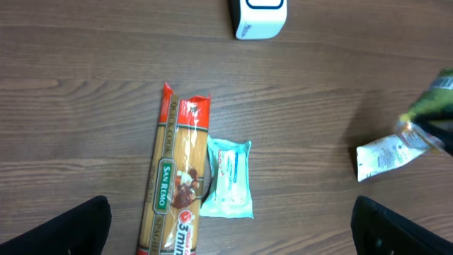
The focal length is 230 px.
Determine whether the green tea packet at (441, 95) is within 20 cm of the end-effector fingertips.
No.
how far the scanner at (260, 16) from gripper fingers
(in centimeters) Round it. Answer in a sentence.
The Euclidean distance from the gripper fingertips to the scanner at (260, 16) is 38 cm.
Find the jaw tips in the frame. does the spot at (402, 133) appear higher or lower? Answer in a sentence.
In the frame, the spot at (402, 133) appears higher than the jaw tips.
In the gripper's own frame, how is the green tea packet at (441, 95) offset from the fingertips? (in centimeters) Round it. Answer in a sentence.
The hand-frame displacement from the fingertips to the green tea packet at (441, 95) is 30 cm right, 3 cm down and 24 cm forward.
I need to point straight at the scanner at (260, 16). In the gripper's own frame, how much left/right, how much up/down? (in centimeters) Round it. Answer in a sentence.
The alignment correction needed for the scanner at (260, 16) in the end effector's frame is 6 cm right and 7 cm up.
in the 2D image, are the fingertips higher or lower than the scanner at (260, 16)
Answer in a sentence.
The fingertips are lower in the 2D image.
